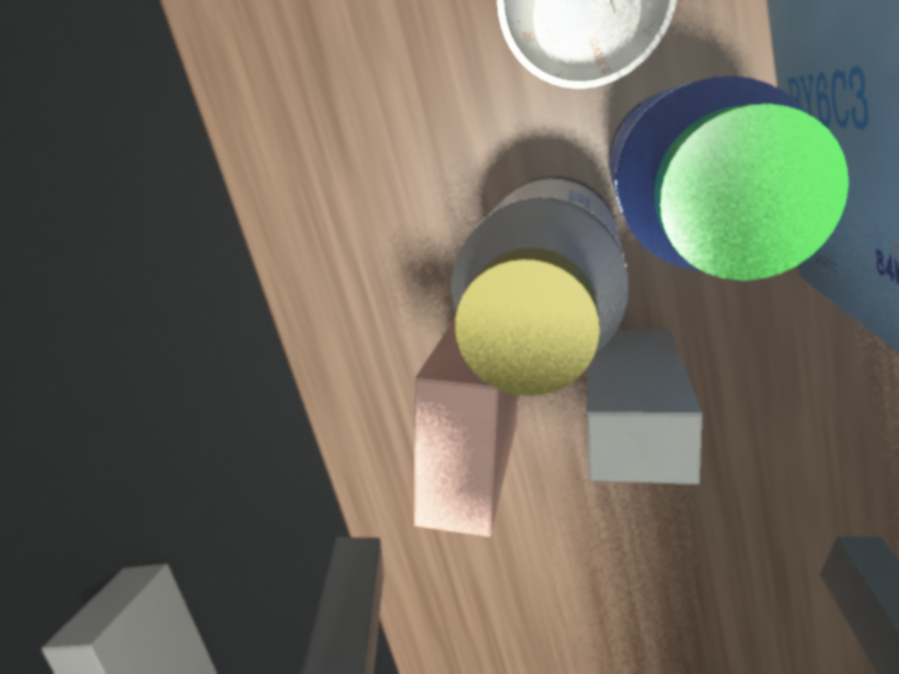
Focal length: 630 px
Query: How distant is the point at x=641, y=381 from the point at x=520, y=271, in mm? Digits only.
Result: 79
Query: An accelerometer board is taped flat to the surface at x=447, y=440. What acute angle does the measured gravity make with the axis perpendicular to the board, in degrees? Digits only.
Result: 0
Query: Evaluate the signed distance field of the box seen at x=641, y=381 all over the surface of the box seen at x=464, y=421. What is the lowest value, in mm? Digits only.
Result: 24
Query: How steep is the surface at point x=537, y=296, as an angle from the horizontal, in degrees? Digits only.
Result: 0
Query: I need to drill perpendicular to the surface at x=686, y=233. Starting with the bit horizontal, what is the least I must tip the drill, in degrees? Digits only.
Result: 90
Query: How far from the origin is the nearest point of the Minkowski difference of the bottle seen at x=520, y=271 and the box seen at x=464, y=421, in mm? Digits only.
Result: 6
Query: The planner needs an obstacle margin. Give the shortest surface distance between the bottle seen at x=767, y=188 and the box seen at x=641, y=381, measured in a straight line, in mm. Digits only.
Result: 40
